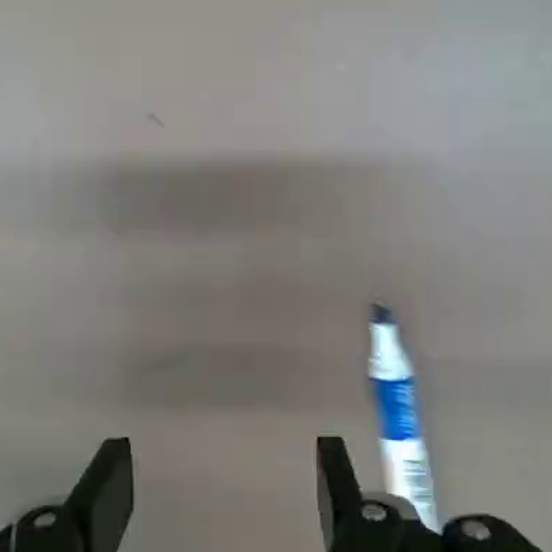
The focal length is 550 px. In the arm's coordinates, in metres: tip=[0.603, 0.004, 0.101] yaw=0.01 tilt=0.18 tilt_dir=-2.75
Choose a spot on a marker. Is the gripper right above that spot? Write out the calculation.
Marker: pixel (398, 410)
Going straight down, the gripper lands at: (275, 344)
Offset right in the image ≈ 0.055 m
Offset up in the image ≈ -0.028 m
Image right, in the arm's axes = (cos(yaw), sin(yaw)) = (cos(0.01), sin(0.01)) = (1.000, 0.010)
Image up, in the arm's axes = (-sin(yaw), cos(yaw)) = (-0.010, 1.000)
Move = offset right × image right + offset up × image up = 0.055 × (1.000, 0.010) + (-0.028) × (-0.010, 1.000) = (0.055, -0.027) m
Goal = tip + move = (0.603, 0.004) + (0.055, -0.027) = (0.658, -0.023) m
Distance to move = √(0.055² + (-0.027)²) = 0.061 m
Lined up (within 0.02 m)? 0.061 ≥ 0.02, so no
